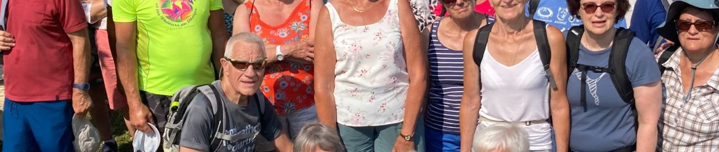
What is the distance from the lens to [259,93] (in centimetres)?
500

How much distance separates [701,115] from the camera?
4213mm

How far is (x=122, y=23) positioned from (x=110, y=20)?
400mm

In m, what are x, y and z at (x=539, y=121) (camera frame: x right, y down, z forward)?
(0.93, 0.24, 4.58)

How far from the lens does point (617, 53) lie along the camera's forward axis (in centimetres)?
422

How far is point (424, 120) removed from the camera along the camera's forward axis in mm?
5184

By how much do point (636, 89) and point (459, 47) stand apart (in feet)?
3.37

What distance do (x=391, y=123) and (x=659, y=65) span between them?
150 centimetres

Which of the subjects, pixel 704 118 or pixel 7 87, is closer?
pixel 704 118

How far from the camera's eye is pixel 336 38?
4916mm

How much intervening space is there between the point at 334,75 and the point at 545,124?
1.23 m

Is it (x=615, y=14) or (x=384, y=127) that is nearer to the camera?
(x=615, y=14)

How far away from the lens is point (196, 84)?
5510 millimetres

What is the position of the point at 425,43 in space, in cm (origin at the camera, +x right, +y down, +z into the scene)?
(37, -18, 497)

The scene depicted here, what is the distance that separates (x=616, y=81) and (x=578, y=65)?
0.22 metres

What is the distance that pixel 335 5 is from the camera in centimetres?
498

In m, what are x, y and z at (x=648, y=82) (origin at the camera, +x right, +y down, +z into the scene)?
(1.38, 0.03, 4.17)

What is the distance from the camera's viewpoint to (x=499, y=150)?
4252 millimetres

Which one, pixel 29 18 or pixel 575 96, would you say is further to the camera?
pixel 29 18

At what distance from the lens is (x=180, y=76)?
5424 millimetres

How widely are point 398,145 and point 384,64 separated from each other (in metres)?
0.47
